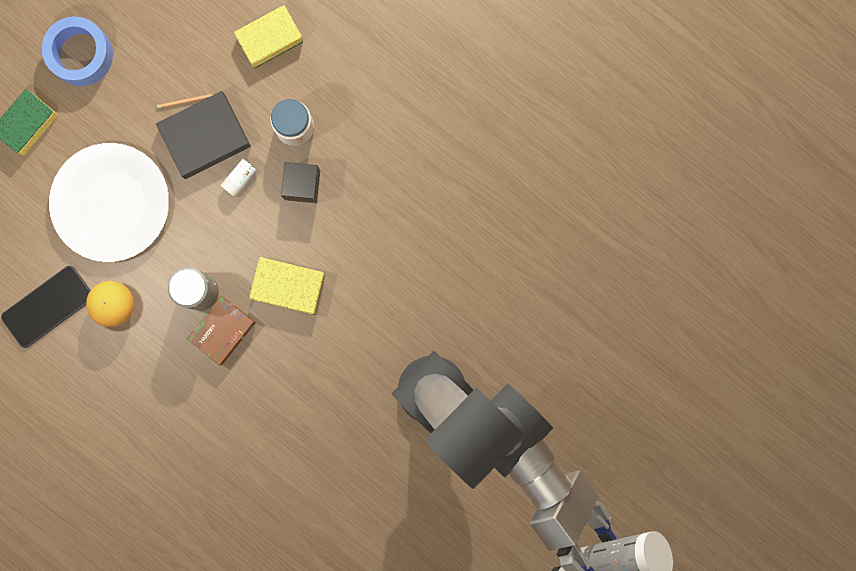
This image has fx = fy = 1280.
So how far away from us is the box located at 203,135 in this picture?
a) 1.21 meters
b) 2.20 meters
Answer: b
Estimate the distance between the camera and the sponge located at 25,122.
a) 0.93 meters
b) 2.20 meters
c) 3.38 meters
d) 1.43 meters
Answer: b
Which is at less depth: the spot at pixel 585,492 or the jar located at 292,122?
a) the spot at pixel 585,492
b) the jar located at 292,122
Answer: a
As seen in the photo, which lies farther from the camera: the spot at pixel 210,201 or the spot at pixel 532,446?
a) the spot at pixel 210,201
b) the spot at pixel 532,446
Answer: a
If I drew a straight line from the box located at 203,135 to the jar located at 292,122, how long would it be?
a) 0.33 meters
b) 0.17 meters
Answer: b
